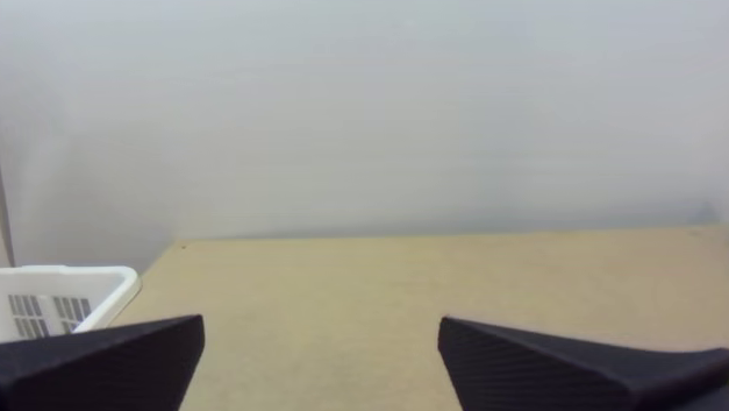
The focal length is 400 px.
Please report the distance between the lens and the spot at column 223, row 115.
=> ~21 inches.
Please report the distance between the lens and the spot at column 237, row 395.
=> ~9 inches.
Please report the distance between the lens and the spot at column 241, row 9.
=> ~19 inches.
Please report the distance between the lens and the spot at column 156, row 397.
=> ~3 inches.
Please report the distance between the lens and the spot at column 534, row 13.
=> ~21 inches.
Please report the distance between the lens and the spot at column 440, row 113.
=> ~22 inches.
